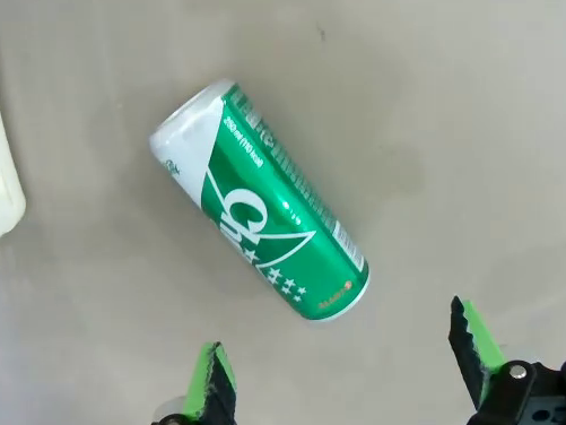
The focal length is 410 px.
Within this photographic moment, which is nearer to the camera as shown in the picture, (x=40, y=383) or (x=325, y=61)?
(x=325, y=61)

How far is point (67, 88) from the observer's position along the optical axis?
0.202 metres

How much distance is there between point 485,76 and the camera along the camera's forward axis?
22.8cm

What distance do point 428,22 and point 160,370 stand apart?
300mm

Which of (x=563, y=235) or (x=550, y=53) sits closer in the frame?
(x=550, y=53)

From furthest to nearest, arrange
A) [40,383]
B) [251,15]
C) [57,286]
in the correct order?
[40,383] > [57,286] > [251,15]

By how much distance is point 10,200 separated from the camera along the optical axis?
207mm

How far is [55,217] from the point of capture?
0.230 m

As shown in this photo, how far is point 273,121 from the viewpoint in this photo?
226mm

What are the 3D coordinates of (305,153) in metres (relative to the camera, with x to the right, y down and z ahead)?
(0.013, -0.034, 0.235)

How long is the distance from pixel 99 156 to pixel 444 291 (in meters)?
0.256

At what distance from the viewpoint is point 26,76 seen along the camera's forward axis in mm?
195

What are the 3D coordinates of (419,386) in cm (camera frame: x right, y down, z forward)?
(12.0, 15.6, 33.0)

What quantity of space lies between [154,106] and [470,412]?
0.405 metres

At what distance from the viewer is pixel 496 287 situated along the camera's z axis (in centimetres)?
29.7

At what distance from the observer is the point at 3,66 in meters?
0.189

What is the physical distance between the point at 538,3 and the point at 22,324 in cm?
43.3

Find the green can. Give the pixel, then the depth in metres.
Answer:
(260,220), 0.192 metres
